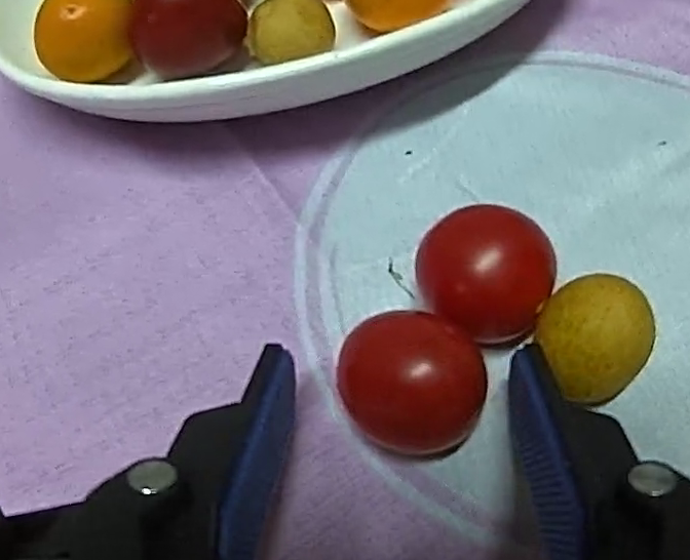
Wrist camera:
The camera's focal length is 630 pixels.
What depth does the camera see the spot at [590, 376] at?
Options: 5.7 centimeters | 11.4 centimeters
11.4 centimeters
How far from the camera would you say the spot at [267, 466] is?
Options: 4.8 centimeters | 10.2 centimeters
10.2 centimeters
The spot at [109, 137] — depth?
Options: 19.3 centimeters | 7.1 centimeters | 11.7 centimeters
19.3 centimeters
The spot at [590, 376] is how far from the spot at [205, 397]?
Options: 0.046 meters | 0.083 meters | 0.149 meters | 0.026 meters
0.083 meters
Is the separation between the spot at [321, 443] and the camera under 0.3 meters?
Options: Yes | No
Yes
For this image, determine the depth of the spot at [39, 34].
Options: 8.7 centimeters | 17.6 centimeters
17.6 centimeters
